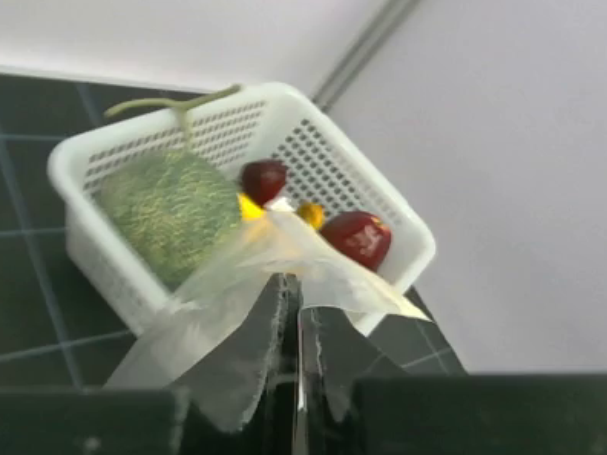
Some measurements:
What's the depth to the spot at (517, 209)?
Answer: Estimated at 0.722 m.
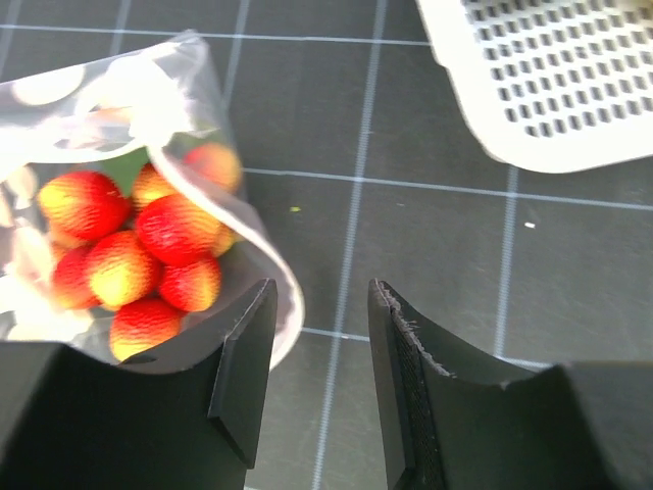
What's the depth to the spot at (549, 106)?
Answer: Estimated at 0.266 m.
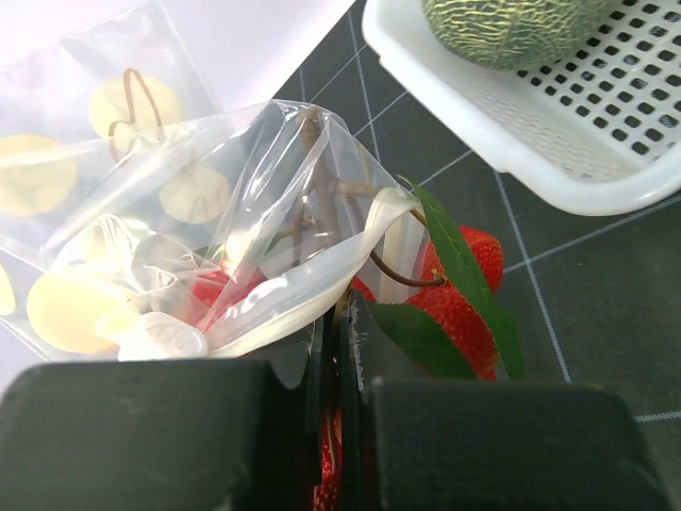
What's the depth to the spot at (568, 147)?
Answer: Estimated at 0.238 m.
